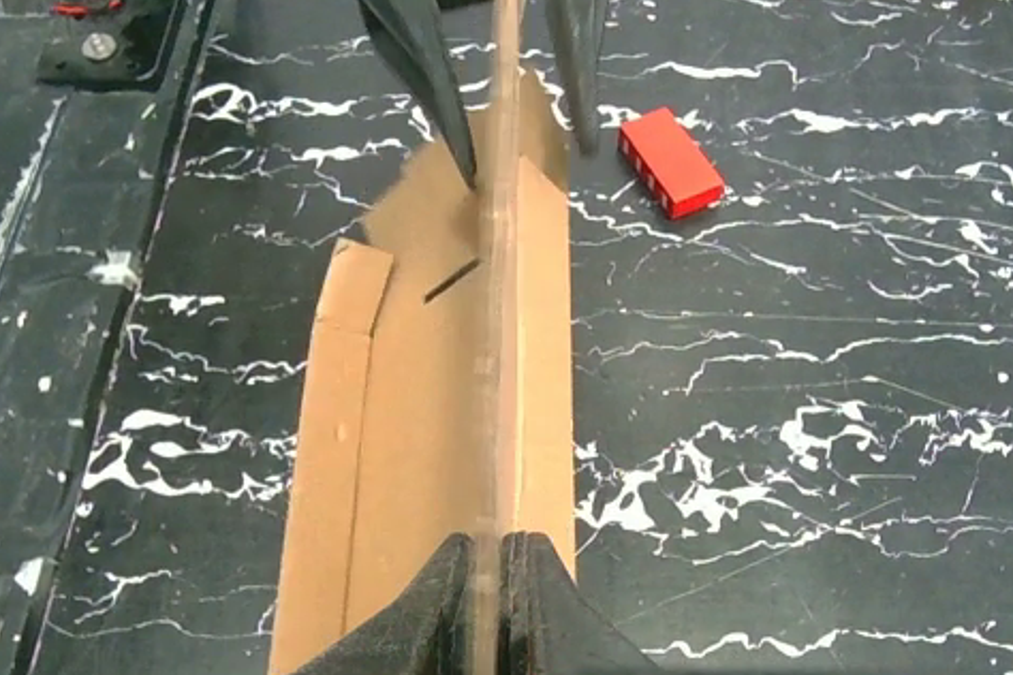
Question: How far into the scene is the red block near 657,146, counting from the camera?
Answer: Maybe 42.5 centimeters.

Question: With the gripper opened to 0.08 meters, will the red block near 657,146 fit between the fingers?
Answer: Yes.

